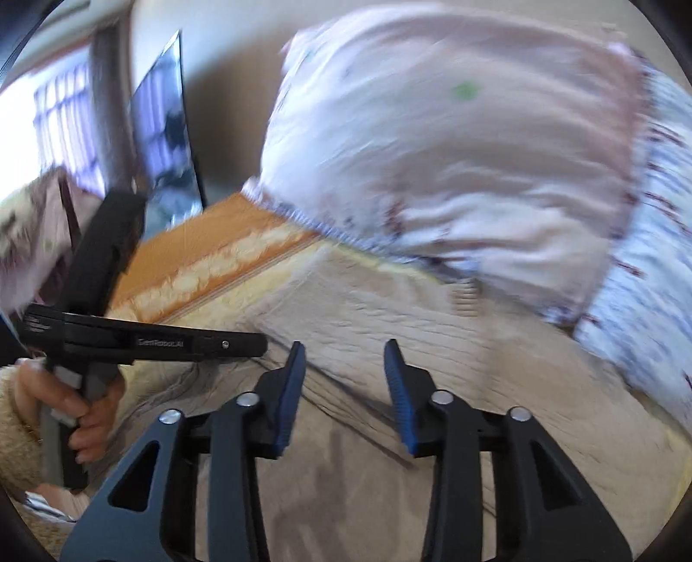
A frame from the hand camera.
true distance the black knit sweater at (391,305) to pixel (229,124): Not in this picture.
estimated depth of pixel (414,204): 25.9 cm.
